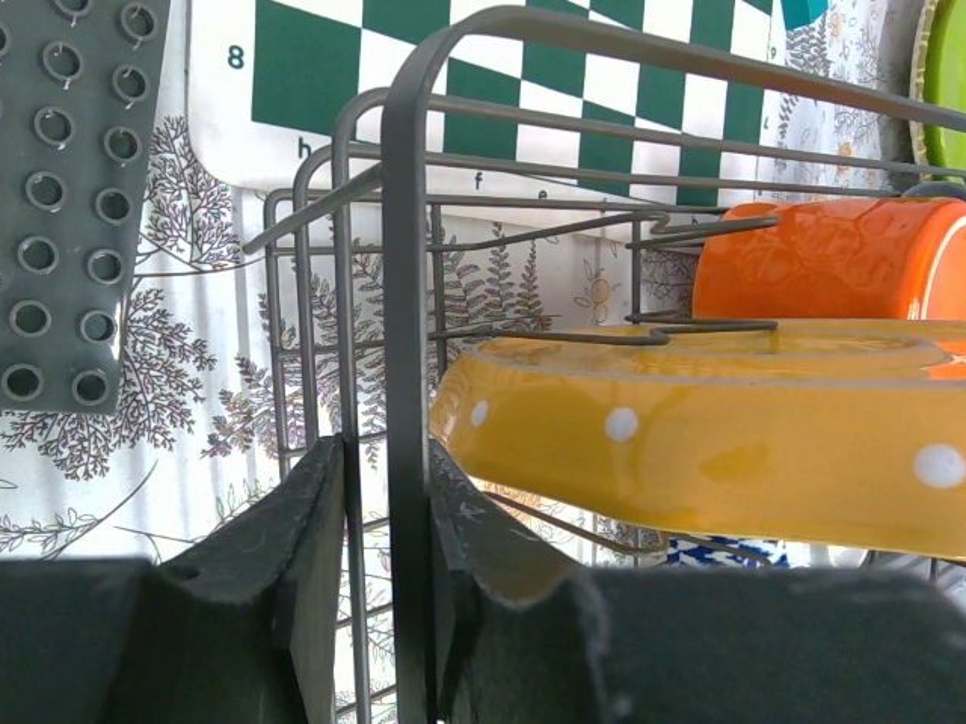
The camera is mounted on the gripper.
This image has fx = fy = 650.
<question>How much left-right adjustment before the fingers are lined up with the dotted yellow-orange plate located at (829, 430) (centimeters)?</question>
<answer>7.7 cm to the right</answer>
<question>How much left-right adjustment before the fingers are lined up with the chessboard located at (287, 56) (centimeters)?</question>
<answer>3.0 cm to the left</answer>
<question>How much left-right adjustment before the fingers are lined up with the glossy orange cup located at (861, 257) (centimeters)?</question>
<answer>18.6 cm to the right</answer>
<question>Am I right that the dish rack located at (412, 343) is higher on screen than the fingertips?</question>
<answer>yes</answer>
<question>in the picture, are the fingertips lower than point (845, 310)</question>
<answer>yes</answer>
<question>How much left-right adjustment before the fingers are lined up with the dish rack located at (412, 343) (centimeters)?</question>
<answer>0.6 cm to the right</answer>
